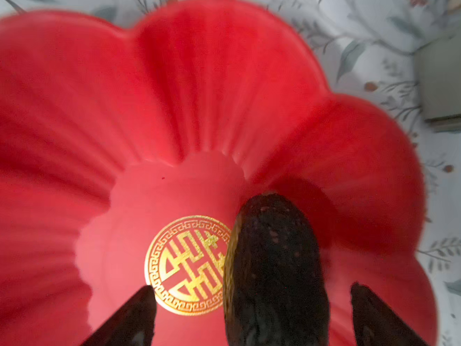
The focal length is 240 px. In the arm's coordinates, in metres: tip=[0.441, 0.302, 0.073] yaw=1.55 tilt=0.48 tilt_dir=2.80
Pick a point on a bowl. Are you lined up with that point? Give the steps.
Bowl: pixel (41, 123)
Spot straight below the gripper: (250, 287)
Error right in the picture ≈ -0.095 m
Error up in the picture ≈ 0.068 m
Picture right, in the arm's axes = (cos(yaw), sin(yaw)) = (cos(1.55), sin(1.55)) = (0.021, 1.000)
Picture up, in the arm's axes = (-sin(yaw), cos(yaw)) = (-1.000, 0.021)
Move = error right × picture right + error up × picture up = -0.095 × (0.021, 1.000) + 0.068 × (-1.000, 0.021) = (-0.070, -0.094) m
Goal = tip + move = (0.441, 0.302) + (-0.070, -0.094) = (0.371, 0.208) m
Length of the move = √((-0.070)² + (-0.094)²) = 0.117 m
Lined up (within 0.02 m)? 0.117 ≥ 0.02, so no
